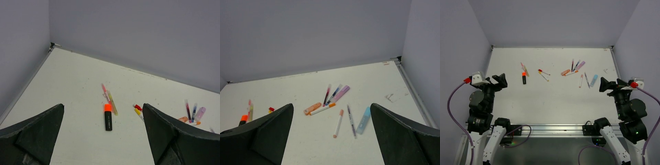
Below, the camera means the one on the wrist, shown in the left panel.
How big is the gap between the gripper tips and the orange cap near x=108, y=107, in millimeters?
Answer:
I'd put it at 386 millimeters.
